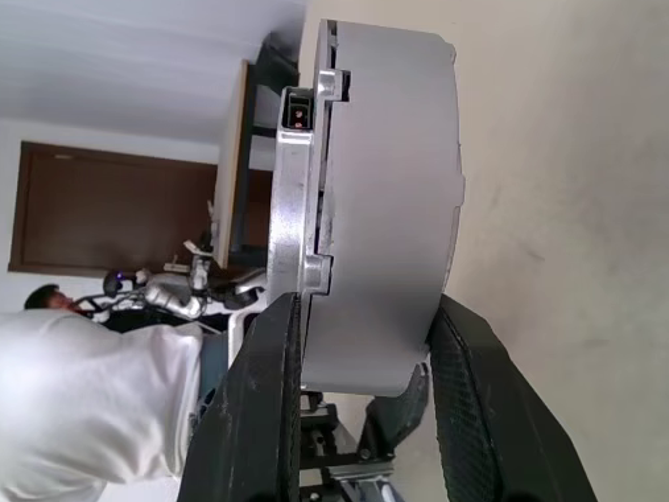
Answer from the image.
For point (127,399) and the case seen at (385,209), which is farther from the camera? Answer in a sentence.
Seen from the camera, of point (127,399) and the case seen at (385,209) the further one is point (127,399).
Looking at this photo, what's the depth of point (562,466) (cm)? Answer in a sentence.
The camera is separated from point (562,466) by 6.6 centimeters.
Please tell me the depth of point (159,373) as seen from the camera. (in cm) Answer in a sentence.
The camera sees point (159,373) at a depth of 111.1 centimeters.
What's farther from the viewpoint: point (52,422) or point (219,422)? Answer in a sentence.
Between point (52,422) and point (219,422), the object deeper in the scene is point (52,422).
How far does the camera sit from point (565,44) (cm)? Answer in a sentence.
The range from the camera to point (565,44) is 18.9 centimeters.
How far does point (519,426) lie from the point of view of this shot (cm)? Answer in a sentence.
From the lens, point (519,426) is about 7.1 centimeters away.
